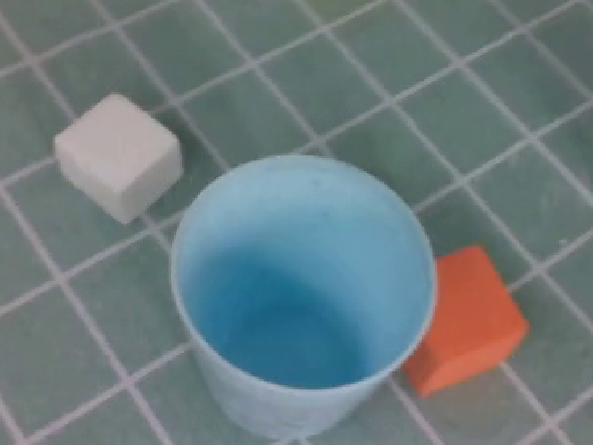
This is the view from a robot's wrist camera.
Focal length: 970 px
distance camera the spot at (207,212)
11.6 in
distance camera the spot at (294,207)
12.4 in
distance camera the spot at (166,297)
14.6 in
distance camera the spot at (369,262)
12.8 in
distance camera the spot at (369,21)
17.5 in
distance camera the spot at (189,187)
15.5 in
